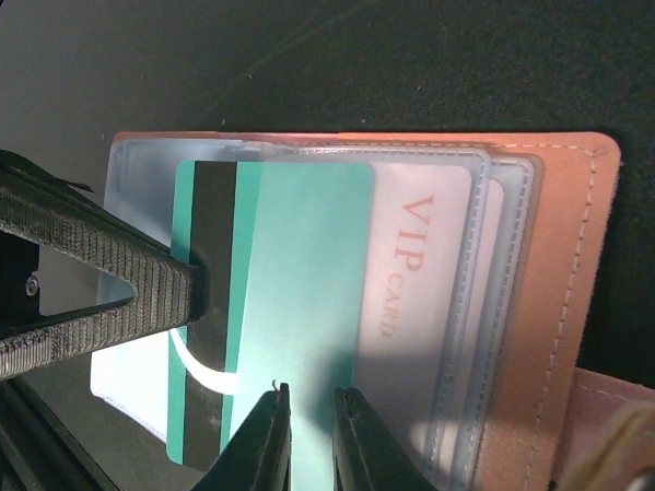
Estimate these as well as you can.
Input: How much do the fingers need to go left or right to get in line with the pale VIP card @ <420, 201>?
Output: Lining my fingers up with the pale VIP card @ <420, 201> takes a sideways move of 0.02 m to the right.
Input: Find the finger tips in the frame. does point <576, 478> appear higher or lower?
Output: Point <576, 478> is lower in the frame.
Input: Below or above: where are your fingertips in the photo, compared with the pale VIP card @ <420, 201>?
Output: In the photo, the fingertips are below the pale VIP card @ <420, 201>.
